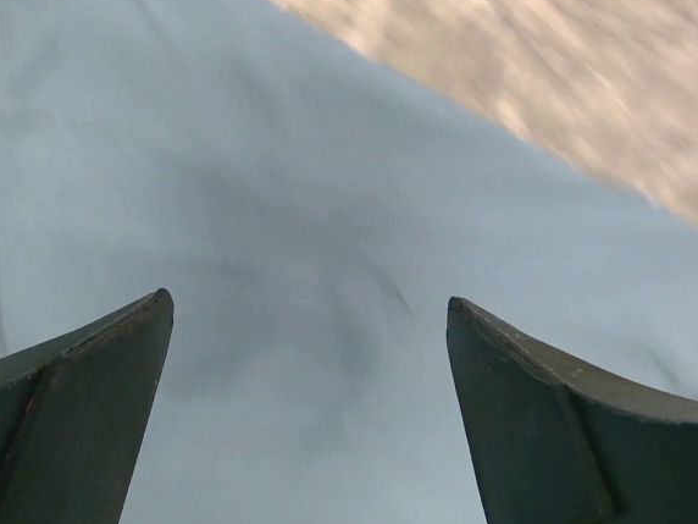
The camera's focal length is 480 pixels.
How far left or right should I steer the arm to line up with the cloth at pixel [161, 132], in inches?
Approximately 3.1 in to the left.
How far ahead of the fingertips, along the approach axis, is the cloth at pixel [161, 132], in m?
Around 0.113 m forward.
